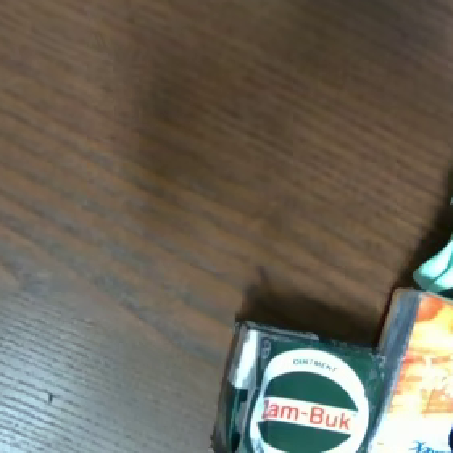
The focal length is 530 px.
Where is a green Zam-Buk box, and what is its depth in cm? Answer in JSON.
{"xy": [303, 398], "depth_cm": 21.4}
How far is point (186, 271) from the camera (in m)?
0.238
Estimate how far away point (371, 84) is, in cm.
24.1
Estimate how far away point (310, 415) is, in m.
0.215
